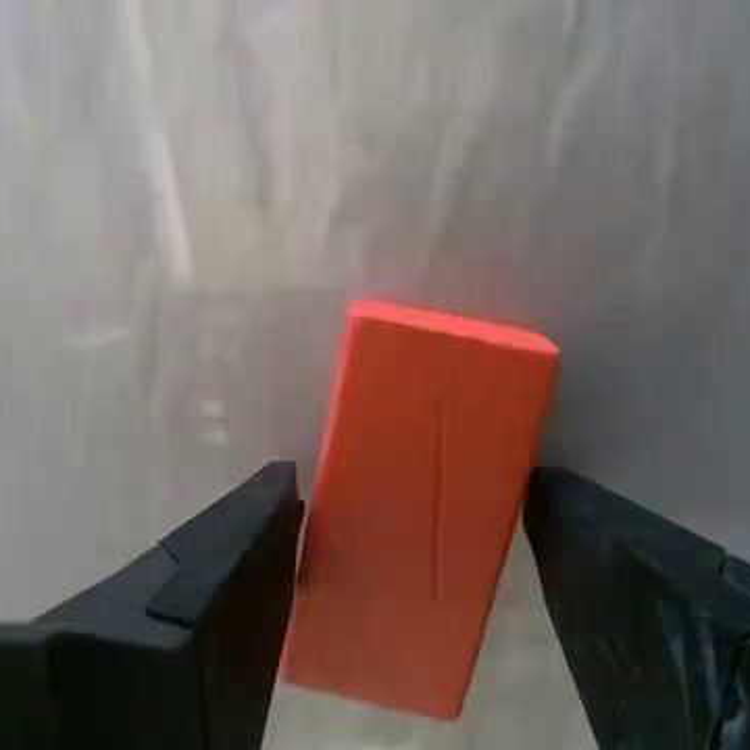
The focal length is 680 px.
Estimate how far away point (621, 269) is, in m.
0.100
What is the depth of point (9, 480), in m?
0.120
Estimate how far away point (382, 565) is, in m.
0.094
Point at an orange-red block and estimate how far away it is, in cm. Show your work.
Pixel: (446, 378)
Endpoints: (315, 490), (511, 529)
Size in the image = sqrt((511 - 315)^2 + (529 - 490)^2) = 200 px
Physical size: about 2.7 cm
Depth = focal length * physical size / size in the image = 680 * 2.7 / 200 = 9.2 cm
